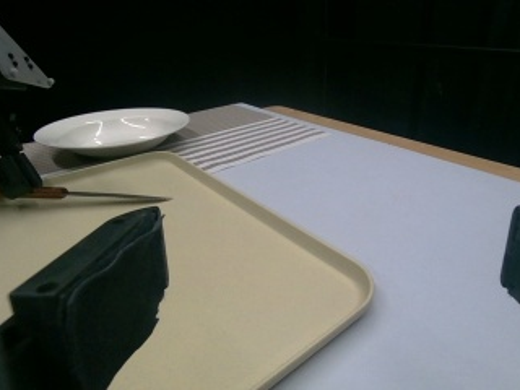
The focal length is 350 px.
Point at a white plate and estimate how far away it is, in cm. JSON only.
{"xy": [116, 134], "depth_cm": 57.4}
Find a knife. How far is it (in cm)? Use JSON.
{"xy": [54, 194], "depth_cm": 36.3}
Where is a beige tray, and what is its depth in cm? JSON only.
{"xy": [267, 291], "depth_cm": 25.3}
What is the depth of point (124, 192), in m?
0.395
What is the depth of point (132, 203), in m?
0.373
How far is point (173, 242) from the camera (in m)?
0.307
